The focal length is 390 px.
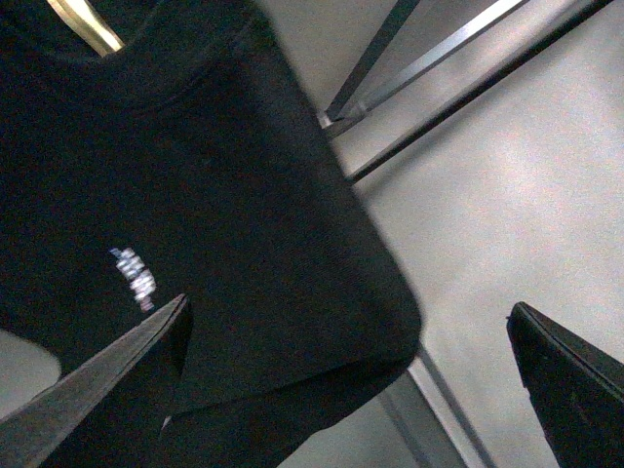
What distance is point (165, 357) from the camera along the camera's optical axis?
8.2 centimetres

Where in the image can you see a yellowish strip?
(86,23)

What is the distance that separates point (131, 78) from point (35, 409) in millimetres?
131

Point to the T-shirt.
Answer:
[245, 195]

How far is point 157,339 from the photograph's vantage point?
7.8cm

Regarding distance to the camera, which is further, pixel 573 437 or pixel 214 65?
pixel 214 65

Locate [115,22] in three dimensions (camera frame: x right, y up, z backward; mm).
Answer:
(-83, 92, -163)

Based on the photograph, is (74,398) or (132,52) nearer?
(74,398)

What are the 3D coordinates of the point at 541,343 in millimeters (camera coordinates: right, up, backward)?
(53, -24, -89)

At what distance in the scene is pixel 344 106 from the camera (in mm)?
698

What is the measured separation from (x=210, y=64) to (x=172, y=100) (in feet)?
0.078

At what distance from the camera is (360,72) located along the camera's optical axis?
1.960 feet

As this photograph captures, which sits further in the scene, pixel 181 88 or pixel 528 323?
pixel 181 88

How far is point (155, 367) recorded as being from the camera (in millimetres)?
80

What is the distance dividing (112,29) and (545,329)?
19.1cm

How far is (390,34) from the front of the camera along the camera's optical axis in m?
0.494

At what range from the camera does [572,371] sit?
7.7 centimetres

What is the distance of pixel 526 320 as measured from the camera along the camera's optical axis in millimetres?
95

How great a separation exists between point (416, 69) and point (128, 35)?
696 mm
